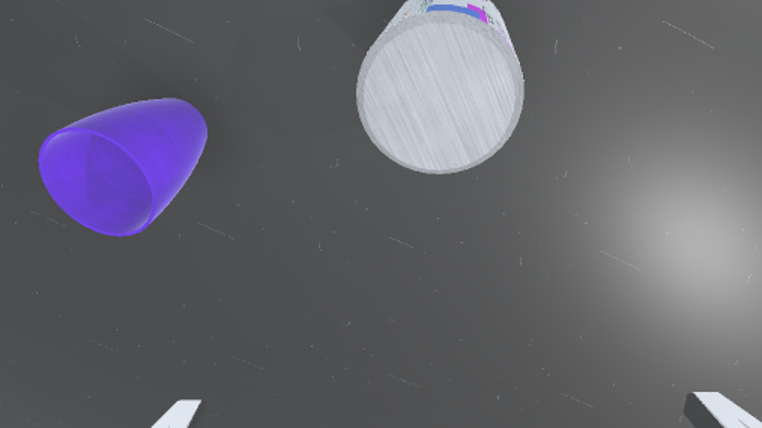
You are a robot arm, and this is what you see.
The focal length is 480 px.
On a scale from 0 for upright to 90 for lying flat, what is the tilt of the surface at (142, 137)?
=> 3°
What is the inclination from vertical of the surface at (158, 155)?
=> 3°
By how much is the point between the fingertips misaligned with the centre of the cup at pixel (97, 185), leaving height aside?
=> 8.3 inches
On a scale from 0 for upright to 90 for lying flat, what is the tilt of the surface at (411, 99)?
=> 90°
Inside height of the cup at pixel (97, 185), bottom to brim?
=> 3.7 inches
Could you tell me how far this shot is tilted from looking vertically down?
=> 33°
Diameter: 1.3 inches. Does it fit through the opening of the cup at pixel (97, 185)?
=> yes
